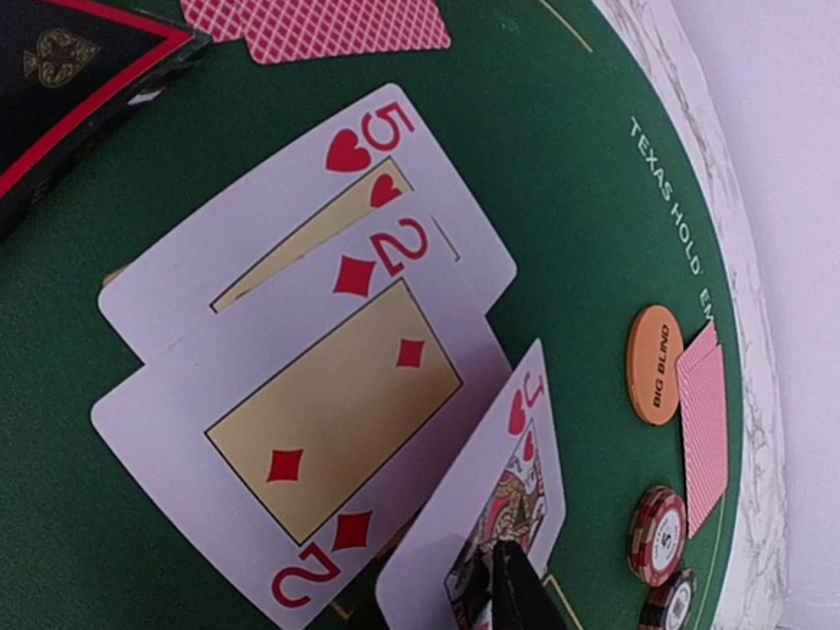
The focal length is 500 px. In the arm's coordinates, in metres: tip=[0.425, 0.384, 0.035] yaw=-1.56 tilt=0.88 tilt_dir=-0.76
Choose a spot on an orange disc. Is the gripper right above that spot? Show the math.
Orange disc: at (656, 341)
Where the gripper would land: (453, 567)
Gap right in the picture: about 0.121 m
Gap up in the picture: about 0.053 m
Picture right, in the arm's axes = (cos(yaw), sin(yaw)) = (cos(-1.56), sin(-1.56)) = (0.011, -1.000)
Picture up, in the arm's axes = (-sin(yaw), cos(yaw)) = (1.000, 0.011)
Move = gap right * picture right + gap up * picture up = 0.121 * (0.011, -1.000) + 0.053 * (1.000, 0.011) = (0.054, -0.120) m
Goal = tip + move = (0.425, 0.384) + (0.054, -0.120) = (0.479, 0.264) m
Length of the move = sqrt(0.054^2 + (-0.120)^2) = 0.132 m
Lined up (within 0.02 m)? 0.132 >= 0.02, so no
